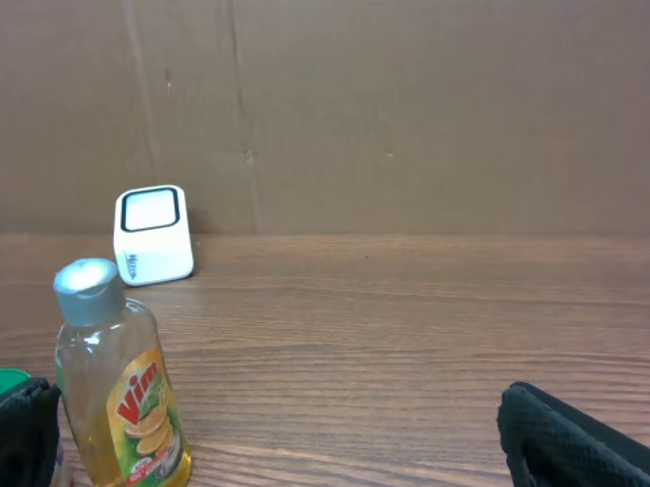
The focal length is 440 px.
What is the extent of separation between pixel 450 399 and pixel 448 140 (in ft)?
1.12

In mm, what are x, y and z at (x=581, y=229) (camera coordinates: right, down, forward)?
(335, -19, 601)

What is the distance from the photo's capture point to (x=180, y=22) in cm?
54.4

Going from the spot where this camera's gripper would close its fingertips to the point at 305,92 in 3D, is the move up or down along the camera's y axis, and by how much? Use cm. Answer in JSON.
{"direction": "up", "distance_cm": 22.9}

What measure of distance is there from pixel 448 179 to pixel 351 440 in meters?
0.39

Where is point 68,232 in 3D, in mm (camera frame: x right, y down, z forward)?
(-429, -19, 700)

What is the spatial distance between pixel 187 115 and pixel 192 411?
412 millimetres

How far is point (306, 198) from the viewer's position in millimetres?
628

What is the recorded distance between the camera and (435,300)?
0.47 meters

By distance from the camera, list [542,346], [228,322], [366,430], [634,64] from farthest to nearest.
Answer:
[634,64]
[228,322]
[542,346]
[366,430]

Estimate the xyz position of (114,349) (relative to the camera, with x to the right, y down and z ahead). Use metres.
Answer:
(-0.109, 0.055, 0.219)

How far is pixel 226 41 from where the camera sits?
0.55 meters

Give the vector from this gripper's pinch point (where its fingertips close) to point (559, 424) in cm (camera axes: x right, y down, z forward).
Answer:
(4.9, -0.3, -1.5)

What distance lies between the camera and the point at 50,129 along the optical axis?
2.060ft

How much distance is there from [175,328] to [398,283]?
250 mm

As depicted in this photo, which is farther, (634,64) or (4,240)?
(4,240)

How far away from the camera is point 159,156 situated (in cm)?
62.6

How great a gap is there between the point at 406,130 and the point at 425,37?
4.33 inches

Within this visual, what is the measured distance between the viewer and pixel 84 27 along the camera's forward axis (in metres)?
0.56

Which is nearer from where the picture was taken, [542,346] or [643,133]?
[542,346]

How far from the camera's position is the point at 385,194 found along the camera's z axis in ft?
2.01

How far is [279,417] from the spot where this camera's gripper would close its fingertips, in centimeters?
25.9

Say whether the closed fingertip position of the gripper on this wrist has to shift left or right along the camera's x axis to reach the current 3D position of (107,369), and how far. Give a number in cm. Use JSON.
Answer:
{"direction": "left", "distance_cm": 10.4}

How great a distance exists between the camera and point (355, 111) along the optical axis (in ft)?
1.86

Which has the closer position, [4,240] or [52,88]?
[52,88]

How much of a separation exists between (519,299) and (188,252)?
1.222 ft

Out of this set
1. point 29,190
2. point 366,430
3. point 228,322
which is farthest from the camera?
point 29,190
